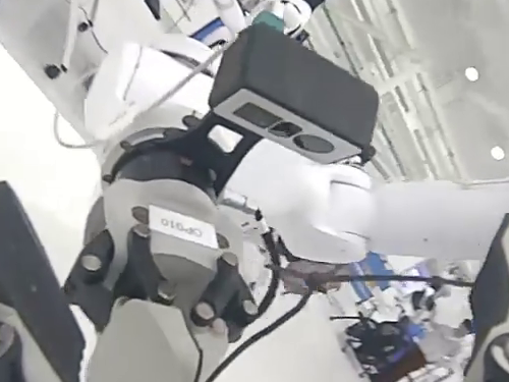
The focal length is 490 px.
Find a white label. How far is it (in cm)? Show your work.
Pixel: (163, 220)
Opposite edges: (150, 216), (217, 237)
Apparent size = sqrt((217 - 150)**2 + (237 - 216)**2) = 70 px
Actual size ~ 3.4 cm
Depth = focal length * actual size / apparent size = 490 * 3.4 / 70 = 23.8 cm
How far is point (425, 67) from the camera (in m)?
5.820
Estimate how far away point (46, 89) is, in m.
2.156
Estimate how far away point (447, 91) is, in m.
5.906
